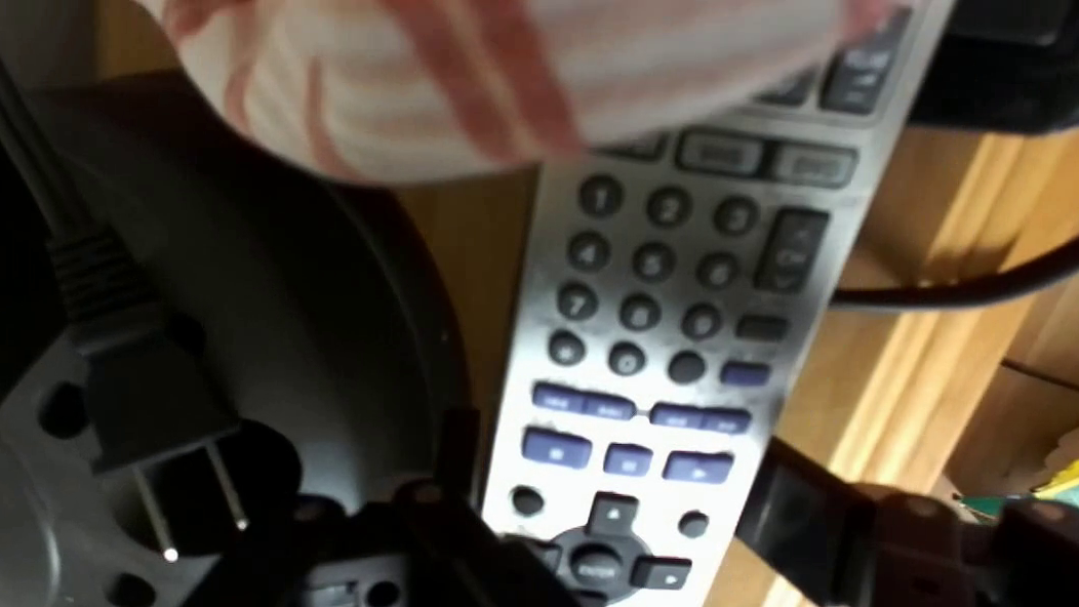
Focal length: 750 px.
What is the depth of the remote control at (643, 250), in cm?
12.0
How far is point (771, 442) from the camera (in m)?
0.143
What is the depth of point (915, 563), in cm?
9.9
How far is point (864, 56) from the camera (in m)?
0.101
